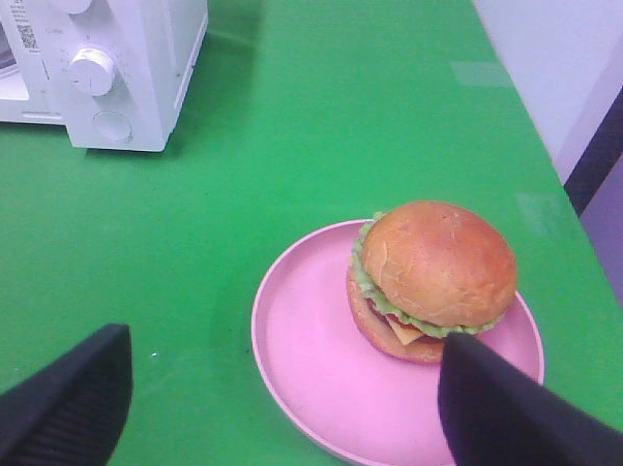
From where this photo was taken, how far away is the burger located at x=436, y=277, in meters? Number only. 0.328
Find the gripper displacement, left-right and up-down in the camera view, that aligns it with the pink plate located at x=313, y=373. In meters, please. right: 0.019, down: 0.157
How far forward of the tool tip is the pink plate located at x=313, y=373, along the tool axis, in meters? Number only. 0.209
